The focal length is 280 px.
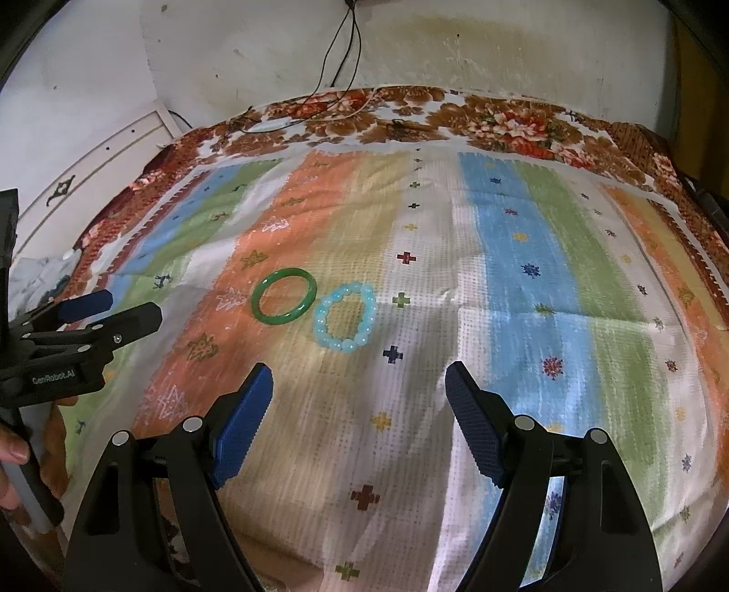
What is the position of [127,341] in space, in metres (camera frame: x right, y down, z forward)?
(-0.127, 0.023, 0.110)

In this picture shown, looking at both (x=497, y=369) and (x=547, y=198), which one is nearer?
(x=497, y=369)

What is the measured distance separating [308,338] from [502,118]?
0.75 meters

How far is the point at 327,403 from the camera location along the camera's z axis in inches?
8.11

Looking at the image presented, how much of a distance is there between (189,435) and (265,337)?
0.20 meters

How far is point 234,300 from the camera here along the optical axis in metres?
0.29

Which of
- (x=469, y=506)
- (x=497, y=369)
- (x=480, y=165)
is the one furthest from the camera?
(x=480, y=165)

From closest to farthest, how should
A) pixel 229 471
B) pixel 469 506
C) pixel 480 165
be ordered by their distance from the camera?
pixel 229 471 < pixel 469 506 < pixel 480 165

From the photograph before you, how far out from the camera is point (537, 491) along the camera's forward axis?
0.04m

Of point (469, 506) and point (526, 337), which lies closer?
point (469, 506)

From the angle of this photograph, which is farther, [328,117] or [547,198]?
[328,117]

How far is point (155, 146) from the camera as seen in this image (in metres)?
0.79

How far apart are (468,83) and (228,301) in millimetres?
913

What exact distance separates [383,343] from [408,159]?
0.39 metres

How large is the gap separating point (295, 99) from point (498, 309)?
964 mm

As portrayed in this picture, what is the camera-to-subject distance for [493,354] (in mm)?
214

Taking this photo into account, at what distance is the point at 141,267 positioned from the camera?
0.37 metres

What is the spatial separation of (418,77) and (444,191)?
617 mm

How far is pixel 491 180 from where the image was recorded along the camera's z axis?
0.41m

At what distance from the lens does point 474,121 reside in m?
0.59

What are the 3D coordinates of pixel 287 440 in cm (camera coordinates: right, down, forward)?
(-5.8, 10.8, 18.7)

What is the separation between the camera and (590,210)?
345 mm

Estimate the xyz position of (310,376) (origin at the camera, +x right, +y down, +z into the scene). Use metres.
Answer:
(-0.043, 0.065, 0.223)
